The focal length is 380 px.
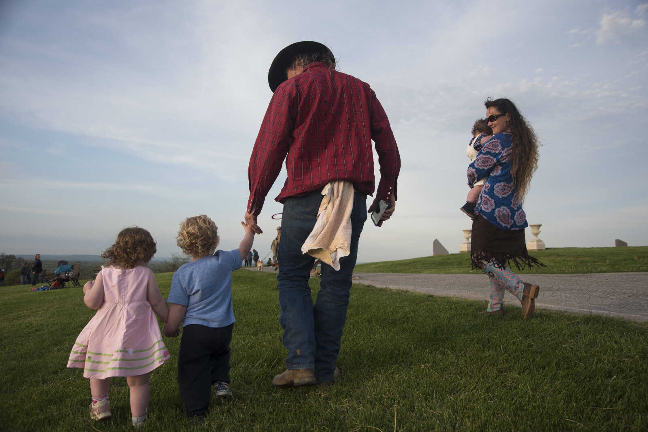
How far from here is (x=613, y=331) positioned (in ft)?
9.89

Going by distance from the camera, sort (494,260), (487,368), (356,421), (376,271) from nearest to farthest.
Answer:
1. (356,421)
2. (487,368)
3. (494,260)
4. (376,271)

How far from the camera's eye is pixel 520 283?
3.59 m

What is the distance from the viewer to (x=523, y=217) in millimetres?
3789

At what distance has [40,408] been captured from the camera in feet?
7.65

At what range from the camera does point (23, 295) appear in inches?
557

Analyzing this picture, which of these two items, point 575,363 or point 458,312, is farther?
point 458,312

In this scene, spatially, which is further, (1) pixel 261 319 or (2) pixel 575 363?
(1) pixel 261 319

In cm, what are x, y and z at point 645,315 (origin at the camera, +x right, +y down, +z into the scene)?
(312, 97, 372)

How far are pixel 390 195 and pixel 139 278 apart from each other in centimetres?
178

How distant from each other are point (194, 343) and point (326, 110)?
1.63 meters

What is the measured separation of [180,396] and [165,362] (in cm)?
105

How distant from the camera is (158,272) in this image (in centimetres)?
3147

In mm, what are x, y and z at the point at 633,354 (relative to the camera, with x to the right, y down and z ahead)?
(1967, 881, 2434)

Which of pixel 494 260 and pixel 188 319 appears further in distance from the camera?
pixel 494 260

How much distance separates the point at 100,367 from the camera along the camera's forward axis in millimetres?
2068

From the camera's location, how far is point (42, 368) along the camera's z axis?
3.25m

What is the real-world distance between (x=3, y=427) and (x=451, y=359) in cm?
269

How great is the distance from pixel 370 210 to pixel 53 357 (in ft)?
10.8

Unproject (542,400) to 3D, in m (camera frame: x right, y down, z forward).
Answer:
(1.11, 0.94, 1.95)

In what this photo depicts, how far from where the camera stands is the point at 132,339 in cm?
210

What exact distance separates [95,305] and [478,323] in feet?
10.3

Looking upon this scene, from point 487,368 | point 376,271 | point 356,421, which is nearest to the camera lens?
point 356,421
